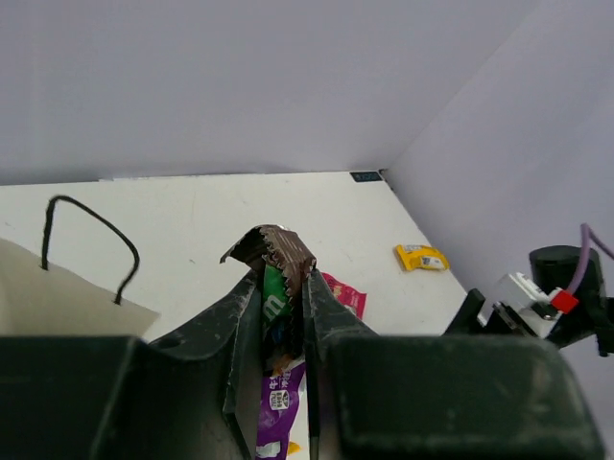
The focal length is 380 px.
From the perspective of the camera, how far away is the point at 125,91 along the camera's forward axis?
0.498 meters

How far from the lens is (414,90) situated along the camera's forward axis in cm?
79.9

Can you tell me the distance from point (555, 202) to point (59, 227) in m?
0.893

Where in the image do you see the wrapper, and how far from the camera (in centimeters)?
(276, 254), 12.3 centimeters

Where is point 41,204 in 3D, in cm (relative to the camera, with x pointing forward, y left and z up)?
(52.4, 36.3, 4.1)

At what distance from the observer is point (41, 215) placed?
0.514 metres

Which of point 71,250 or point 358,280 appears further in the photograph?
point 358,280

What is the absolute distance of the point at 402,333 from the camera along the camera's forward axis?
0.700m

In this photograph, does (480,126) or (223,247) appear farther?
(480,126)

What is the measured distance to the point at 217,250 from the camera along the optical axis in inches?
24.32

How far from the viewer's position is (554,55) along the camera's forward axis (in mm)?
730

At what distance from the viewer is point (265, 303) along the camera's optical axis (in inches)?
4.81

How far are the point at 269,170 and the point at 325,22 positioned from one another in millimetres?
322

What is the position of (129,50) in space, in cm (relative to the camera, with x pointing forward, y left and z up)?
(45.4, 20.8, 22.4)

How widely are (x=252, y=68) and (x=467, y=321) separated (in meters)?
0.467

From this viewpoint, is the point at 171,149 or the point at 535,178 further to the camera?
the point at 535,178

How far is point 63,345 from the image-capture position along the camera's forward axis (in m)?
0.034

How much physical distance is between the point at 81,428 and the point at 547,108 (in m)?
0.928
